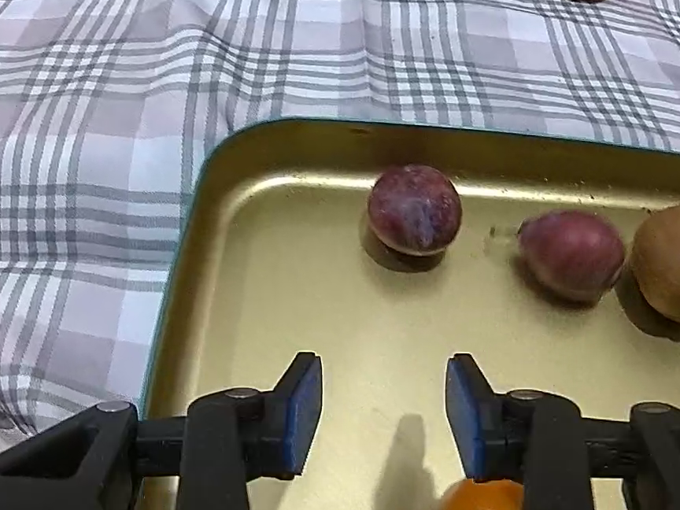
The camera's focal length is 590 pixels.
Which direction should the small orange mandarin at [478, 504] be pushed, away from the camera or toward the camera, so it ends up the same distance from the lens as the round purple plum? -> Away from the camera.
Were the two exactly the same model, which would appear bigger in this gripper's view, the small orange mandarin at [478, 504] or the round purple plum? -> The small orange mandarin.
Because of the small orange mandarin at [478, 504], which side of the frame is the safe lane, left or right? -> Left.
